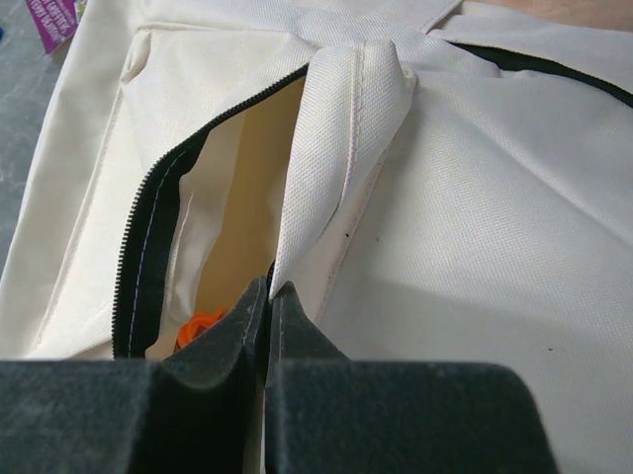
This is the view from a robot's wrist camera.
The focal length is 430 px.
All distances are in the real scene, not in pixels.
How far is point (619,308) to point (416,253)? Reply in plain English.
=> The straight-line distance between point (619,308) and point (416,253) is 7.5 centimeters.
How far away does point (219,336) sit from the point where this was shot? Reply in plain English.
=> The estimated depth of point (219,336) from the camera is 9.2 centimeters.
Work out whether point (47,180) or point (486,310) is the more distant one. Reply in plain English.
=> Comparing point (486,310) and point (47,180), the more distant object is point (47,180).
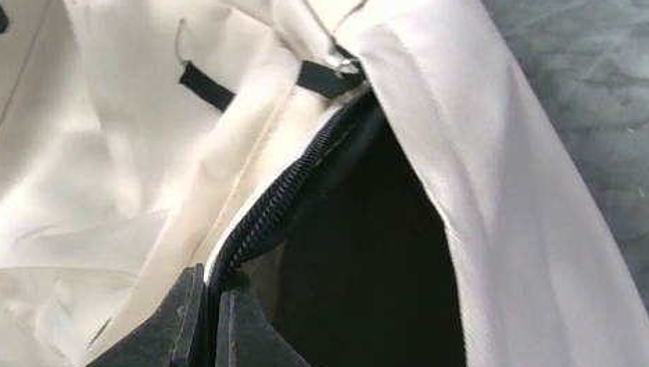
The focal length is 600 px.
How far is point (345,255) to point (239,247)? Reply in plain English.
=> The straight-line distance between point (345,255) and point (239,247) is 14.0 centimeters.
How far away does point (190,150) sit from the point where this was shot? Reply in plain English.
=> The estimated depth of point (190,150) from the camera is 29.3 centimeters.
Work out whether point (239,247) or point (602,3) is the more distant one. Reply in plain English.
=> Comparing point (602,3) and point (239,247), the more distant object is point (602,3).
